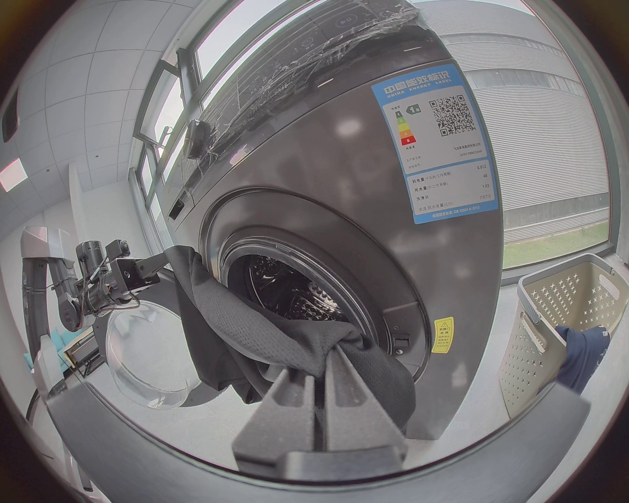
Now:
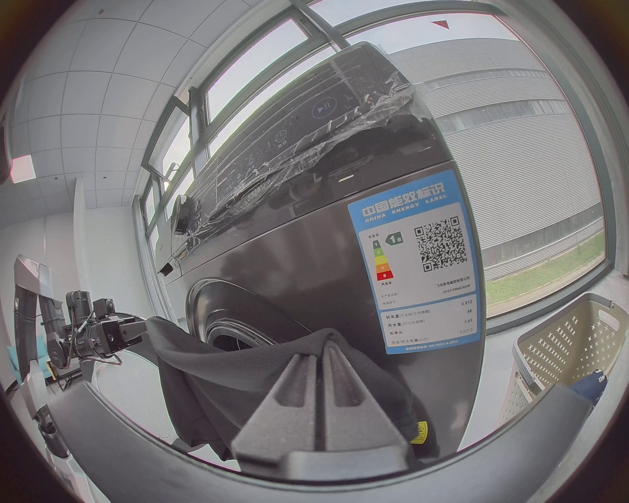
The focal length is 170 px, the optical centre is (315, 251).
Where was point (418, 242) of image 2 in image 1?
[433, 112]
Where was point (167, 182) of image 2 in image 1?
[161, 147]
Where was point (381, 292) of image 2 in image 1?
[406, 156]
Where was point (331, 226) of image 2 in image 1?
[357, 104]
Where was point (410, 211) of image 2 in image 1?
[424, 88]
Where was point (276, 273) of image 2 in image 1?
[303, 160]
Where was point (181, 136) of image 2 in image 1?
[172, 98]
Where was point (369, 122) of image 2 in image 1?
[385, 28]
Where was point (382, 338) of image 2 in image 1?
[410, 205]
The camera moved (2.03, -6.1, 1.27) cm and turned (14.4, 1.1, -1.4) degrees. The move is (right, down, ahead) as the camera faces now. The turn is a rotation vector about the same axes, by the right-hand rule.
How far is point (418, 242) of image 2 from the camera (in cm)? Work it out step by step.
In image 1: (433, 112)
Lens distortion: too large to triangulate
Estimated depth ≈ 8.3 cm
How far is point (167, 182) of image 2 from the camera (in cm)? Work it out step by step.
In image 1: (161, 147)
Lens distortion: too large to triangulate
Estimated depth ≈ 180.8 cm
